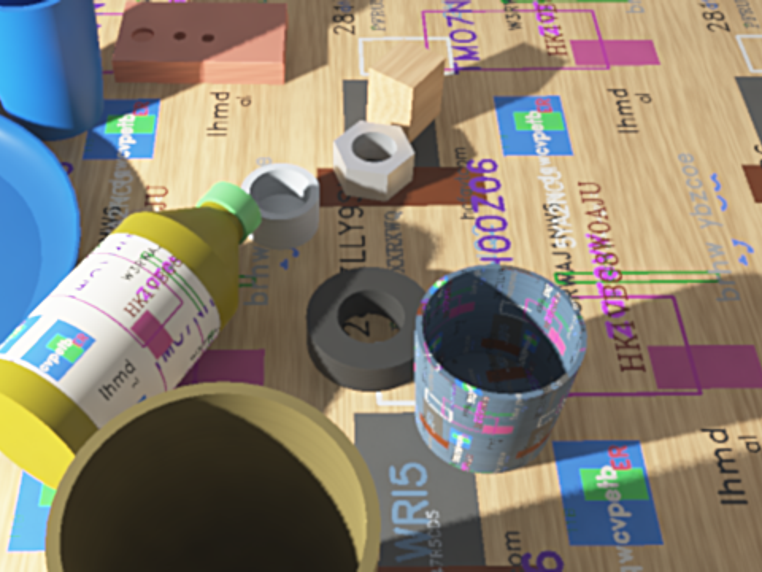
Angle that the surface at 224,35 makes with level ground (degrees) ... 0
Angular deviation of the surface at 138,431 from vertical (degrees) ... 0
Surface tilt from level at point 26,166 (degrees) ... 29
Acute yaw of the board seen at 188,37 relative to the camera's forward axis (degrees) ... 87
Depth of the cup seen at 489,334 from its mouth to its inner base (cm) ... 5.8
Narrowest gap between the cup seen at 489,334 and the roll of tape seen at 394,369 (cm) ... 0.3
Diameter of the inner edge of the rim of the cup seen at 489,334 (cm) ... 6.5
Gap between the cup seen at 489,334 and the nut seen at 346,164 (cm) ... 10.9
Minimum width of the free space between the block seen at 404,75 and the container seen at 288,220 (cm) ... 7.0
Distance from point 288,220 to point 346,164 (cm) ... 5.2
